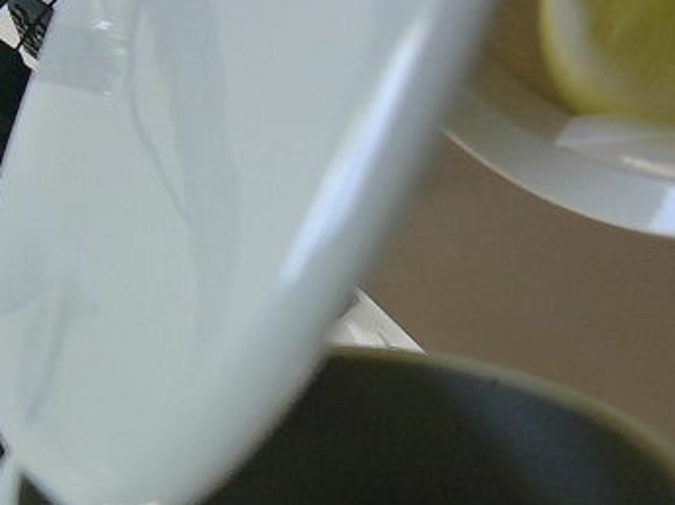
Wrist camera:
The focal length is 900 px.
Which has more distance from the camera: point x=548, y=265 or point x=44, y=504?
=> Looks like point x=548, y=265.
Tell me how far into the scene point x=636, y=85 sits, measured from the camera. In centimeters, please. A rough figure will do.
=> About 18 cm from the camera.
What distance is point x=644, y=460 from the camera at? In centimeters, please. A rough figure will do.
=> Its depth is about 13 cm.
From the camera, how far is point x=595, y=171? In centimeters, please. A rough figure will do.
=> Its depth is about 19 cm.
